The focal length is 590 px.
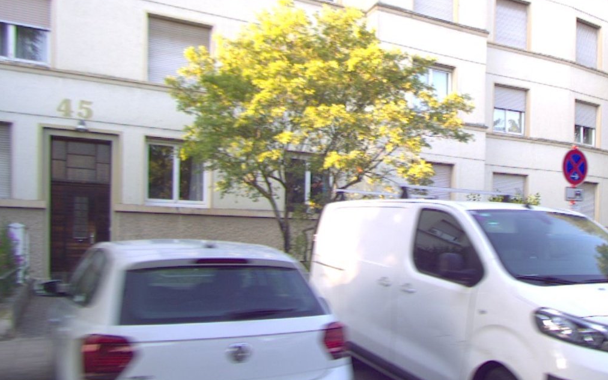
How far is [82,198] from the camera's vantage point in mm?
15791

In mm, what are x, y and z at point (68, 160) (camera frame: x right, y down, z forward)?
(-5608, -625, 15767)

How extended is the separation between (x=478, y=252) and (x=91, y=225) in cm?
1329

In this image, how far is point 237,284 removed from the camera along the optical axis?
378cm

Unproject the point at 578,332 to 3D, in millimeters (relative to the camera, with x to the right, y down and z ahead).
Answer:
(1691, 836, 3388)

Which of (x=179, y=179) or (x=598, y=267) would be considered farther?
(x=179, y=179)

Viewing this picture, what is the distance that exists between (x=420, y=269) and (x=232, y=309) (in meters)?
2.09

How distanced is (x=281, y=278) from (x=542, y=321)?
5.87 feet

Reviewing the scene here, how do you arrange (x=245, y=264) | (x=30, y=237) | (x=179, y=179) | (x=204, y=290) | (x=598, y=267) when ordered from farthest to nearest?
(x=179, y=179) > (x=30, y=237) > (x=598, y=267) > (x=245, y=264) > (x=204, y=290)

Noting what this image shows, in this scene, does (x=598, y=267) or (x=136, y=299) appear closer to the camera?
(x=136, y=299)

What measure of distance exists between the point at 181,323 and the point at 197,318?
0.16 metres

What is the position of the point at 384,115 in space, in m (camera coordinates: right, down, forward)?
(1.48, -1.30, 10.78)

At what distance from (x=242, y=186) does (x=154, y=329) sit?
38.4 ft

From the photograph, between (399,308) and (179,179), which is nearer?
(399,308)

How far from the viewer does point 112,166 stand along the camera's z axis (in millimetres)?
15760

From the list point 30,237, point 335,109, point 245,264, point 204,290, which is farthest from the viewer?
point 30,237

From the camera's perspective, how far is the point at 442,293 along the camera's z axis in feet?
14.8

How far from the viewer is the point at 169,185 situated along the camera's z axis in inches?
644

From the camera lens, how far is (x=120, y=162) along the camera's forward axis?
15763mm

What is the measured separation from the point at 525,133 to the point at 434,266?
696 inches

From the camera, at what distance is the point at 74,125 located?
15.4 m

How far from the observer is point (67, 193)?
15680 millimetres

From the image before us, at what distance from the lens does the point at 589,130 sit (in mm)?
22439
